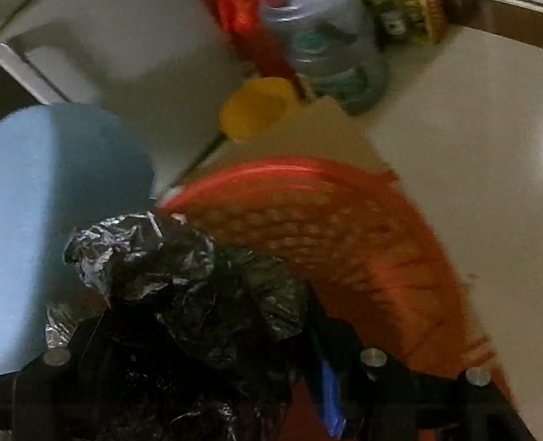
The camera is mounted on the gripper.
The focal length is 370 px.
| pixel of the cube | No cube in view |
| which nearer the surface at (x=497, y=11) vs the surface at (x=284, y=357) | The surface at (x=284, y=357) |
